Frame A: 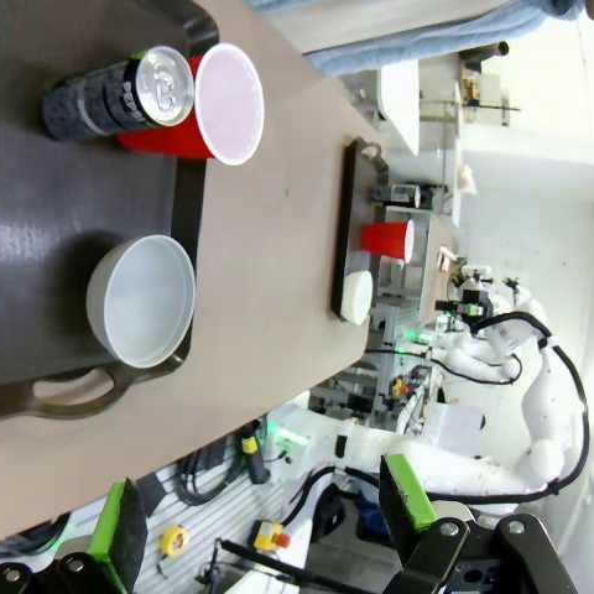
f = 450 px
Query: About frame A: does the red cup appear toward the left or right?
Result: Right
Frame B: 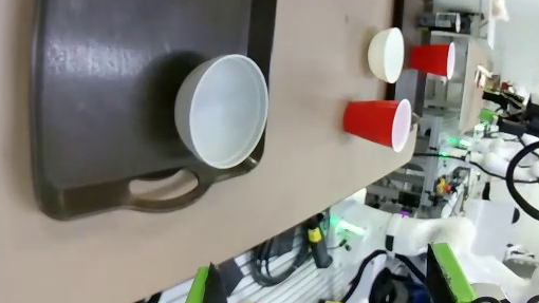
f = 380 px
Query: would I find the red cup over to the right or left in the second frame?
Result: Right
